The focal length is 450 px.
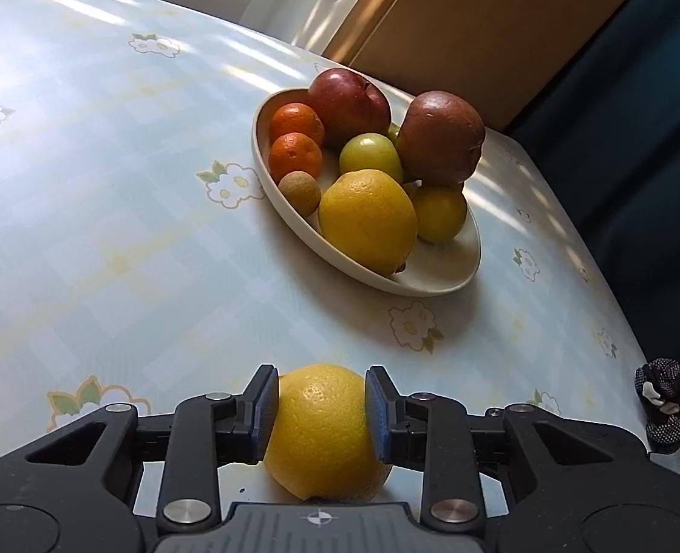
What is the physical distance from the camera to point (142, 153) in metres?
0.250

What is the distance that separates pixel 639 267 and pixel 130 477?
0.730m

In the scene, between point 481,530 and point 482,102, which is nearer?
point 481,530

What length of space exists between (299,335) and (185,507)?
7.01 inches

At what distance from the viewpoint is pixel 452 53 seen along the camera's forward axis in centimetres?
55.4

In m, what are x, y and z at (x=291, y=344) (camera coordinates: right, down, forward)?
(-0.025, 0.035, 0.234)

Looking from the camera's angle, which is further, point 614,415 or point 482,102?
point 482,102

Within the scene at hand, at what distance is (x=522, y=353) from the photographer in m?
0.348

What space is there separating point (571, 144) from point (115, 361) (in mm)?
740

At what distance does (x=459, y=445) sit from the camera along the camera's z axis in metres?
0.080

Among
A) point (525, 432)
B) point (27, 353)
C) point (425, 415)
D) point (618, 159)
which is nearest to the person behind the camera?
point (525, 432)

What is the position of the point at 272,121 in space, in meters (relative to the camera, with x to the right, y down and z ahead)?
(-0.046, -0.107, 0.299)

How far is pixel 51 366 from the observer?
0.157 metres

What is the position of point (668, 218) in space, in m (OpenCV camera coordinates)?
(0.500, -0.085, 0.551)

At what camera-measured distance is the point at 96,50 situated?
278 millimetres

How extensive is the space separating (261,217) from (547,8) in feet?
1.741

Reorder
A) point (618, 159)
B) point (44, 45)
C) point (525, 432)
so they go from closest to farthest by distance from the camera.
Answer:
point (525, 432), point (44, 45), point (618, 159)

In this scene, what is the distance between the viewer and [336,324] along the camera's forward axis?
10.18 inches

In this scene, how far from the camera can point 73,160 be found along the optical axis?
8.56 inches

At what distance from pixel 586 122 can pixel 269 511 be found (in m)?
0.770

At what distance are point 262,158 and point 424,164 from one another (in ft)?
0.359

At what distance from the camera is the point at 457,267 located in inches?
13.23

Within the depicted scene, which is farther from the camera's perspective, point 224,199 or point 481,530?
point 224,199
